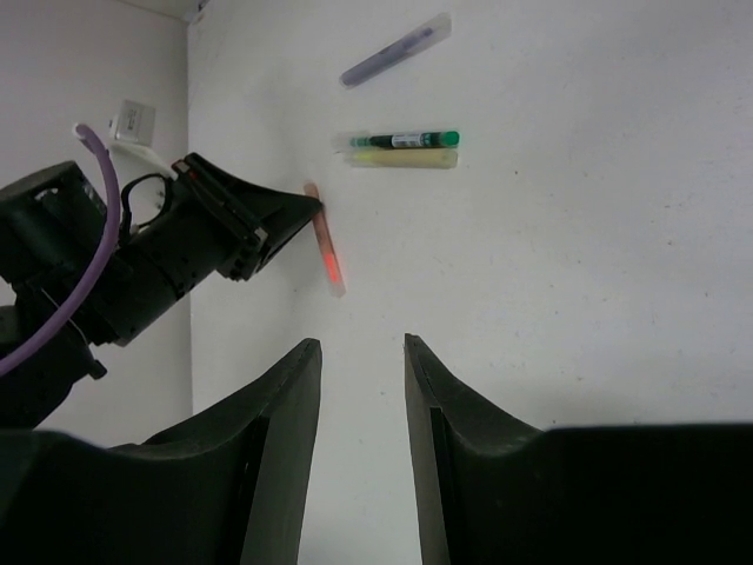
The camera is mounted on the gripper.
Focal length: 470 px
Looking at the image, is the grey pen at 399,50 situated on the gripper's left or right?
right
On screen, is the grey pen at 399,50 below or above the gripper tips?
Above.
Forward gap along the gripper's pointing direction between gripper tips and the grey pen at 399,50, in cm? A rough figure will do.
27
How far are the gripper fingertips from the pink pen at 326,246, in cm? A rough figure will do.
29
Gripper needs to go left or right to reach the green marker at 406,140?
right
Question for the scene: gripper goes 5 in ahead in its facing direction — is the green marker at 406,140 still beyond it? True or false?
True.
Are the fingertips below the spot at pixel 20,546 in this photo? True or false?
False.
